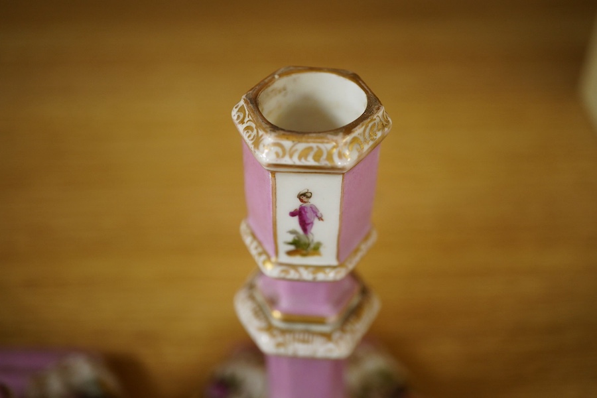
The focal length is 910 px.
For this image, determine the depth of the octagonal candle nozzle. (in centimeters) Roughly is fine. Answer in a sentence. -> The octagonal candle nozzle has a depth from the camera of 19 centimeters.
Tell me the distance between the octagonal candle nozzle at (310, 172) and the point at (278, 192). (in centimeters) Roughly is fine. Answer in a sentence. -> The Euclidean distance from the octagonal candle nozzle at (310, 172) to the point at (278, 192) measures 1 centimeter.
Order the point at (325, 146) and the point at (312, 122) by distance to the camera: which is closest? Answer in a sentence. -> Comparing the point at (325, 146) with the point at (312, 122), the nearer to the camera is the point at (325, 146).
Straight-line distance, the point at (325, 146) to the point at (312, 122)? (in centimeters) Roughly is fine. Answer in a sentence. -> The point at (312, 122) lies at a distance from the point at (325, 146) of about 3 centimeters.
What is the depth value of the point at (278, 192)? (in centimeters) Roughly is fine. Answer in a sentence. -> Relative to the camera, the point at (278, 192) sits at a depth of 19 centimeters.
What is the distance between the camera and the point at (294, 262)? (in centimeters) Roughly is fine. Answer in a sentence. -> Judging by eye, the point at (294, 262) is 20 centimeters from the camera.
